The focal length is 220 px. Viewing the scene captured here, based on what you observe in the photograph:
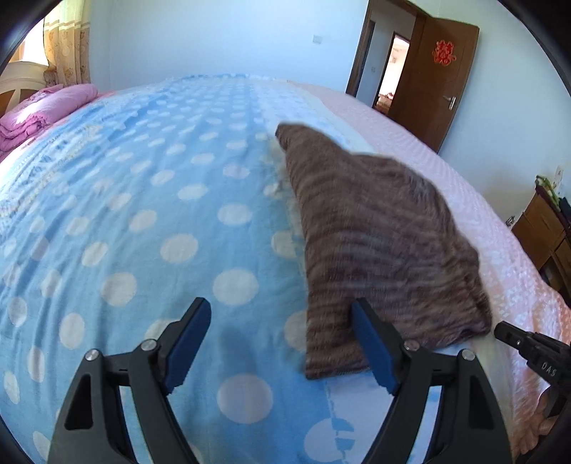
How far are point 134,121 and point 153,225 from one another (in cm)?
34.9

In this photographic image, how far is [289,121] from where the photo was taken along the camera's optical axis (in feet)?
1.163

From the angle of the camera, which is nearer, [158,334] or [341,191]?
[158,334]

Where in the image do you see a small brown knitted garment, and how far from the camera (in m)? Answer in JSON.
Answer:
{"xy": [378, 242], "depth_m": 0.140}

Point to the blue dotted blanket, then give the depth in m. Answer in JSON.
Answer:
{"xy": [142, 221], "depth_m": 0.147}

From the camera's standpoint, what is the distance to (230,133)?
0.286 meters

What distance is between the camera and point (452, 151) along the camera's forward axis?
1.521 meters

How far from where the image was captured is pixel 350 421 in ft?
0.265

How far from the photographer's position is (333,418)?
0.269ft

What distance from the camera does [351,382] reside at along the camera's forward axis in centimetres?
9.6

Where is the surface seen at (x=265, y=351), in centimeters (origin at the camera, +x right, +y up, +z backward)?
(-0.7, -5.5, -10.4)

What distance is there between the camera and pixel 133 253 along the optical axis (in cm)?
12.8

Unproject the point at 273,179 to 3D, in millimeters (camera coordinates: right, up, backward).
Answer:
(-7, 65, -212)

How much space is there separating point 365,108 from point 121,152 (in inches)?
33.66

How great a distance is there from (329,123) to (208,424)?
1.600ft

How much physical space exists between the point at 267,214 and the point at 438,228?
0.589 ft

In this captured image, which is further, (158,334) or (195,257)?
(195,257)

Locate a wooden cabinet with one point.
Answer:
(546, 232)

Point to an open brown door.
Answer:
[431, 82]

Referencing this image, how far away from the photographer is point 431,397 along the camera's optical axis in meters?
0.091

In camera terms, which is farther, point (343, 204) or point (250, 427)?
point (343, 204)
